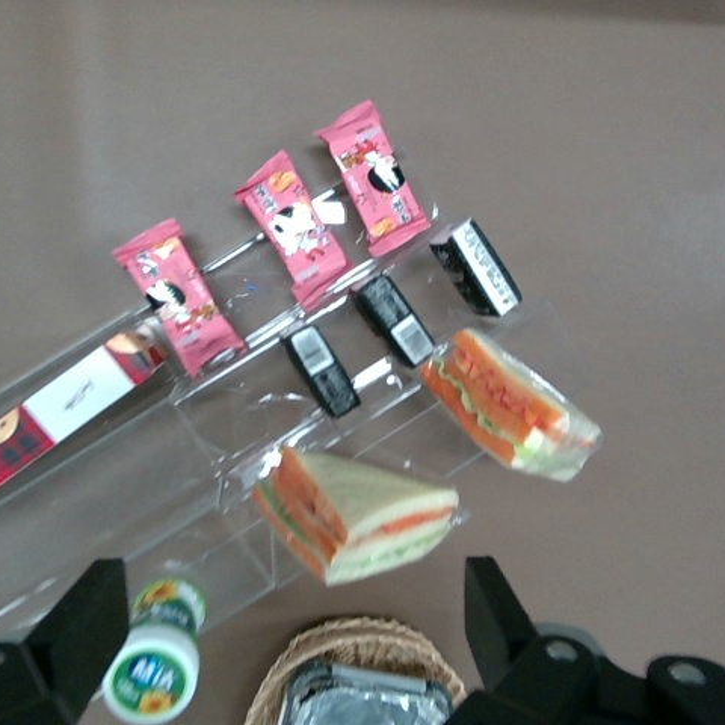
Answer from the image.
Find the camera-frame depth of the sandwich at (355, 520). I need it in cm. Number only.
33
